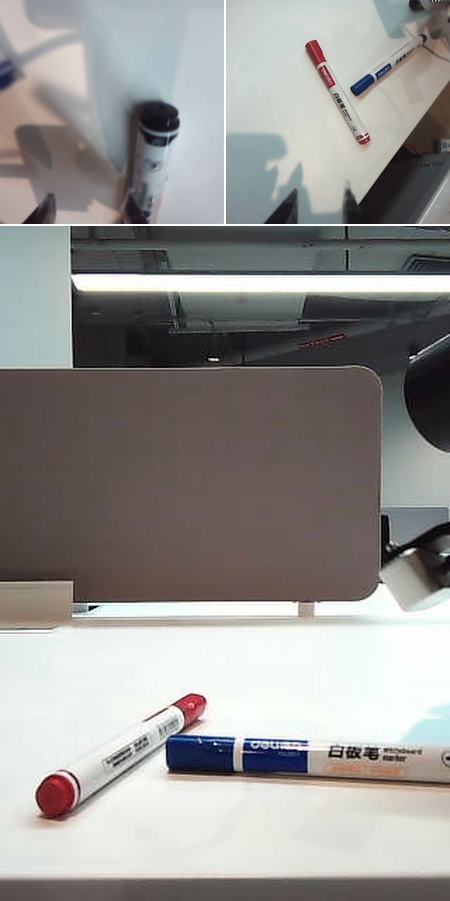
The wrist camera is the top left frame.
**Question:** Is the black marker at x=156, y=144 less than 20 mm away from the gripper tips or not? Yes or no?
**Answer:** No.

